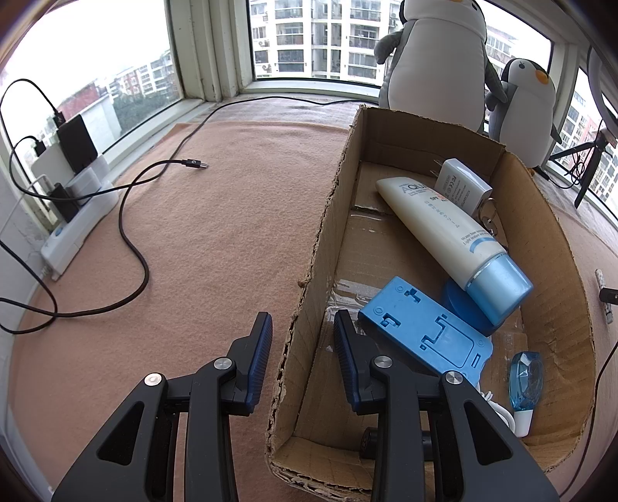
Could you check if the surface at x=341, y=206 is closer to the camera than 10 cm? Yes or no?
no

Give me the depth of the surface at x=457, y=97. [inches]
approximately 8.9 in

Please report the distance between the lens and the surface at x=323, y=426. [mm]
approximately 96 mm

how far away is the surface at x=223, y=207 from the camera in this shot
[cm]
approximately 19.4 cm

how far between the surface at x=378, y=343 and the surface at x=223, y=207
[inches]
approximately 6.3 in

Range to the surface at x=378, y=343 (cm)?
approximately 12.0 cm

